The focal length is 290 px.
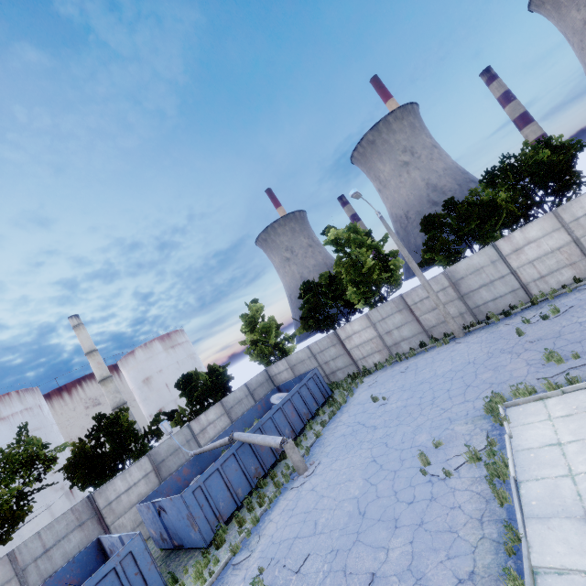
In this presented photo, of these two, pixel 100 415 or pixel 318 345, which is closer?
pixel 100 415

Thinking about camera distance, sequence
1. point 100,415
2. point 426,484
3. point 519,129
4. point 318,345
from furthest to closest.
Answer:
point 519,129 > point 318,345 > point 100,415 > point 426,484

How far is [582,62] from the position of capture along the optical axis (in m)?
71.1

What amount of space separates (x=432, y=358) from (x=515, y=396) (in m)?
7.45

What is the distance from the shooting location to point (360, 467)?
10.5 meters

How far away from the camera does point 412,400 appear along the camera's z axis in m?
13.1

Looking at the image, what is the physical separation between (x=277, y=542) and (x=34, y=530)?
4048 cm

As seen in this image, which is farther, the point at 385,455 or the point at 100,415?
the point at 100,415

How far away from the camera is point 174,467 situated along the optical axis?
710 inches

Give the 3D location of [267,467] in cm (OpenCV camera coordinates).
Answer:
(-124, 861, 1447)

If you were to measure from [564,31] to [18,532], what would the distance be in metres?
136

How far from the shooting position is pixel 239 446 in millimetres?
13938

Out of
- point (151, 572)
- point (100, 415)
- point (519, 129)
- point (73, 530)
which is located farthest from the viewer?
point (519, 129)

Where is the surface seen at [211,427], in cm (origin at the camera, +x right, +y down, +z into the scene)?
(-585, 957, 2091)

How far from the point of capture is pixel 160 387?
168ft

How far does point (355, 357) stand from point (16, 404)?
42722 mm

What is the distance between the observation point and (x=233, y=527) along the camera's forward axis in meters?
11.7

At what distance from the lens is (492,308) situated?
17031 mm

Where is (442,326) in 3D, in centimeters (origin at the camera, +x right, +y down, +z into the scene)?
(949, 212, 1858)

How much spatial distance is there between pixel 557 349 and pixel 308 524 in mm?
10406

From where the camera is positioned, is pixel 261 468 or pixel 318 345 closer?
pixel 261 468

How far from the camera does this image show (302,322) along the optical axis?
29.2 meters

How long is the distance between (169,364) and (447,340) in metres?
48.3
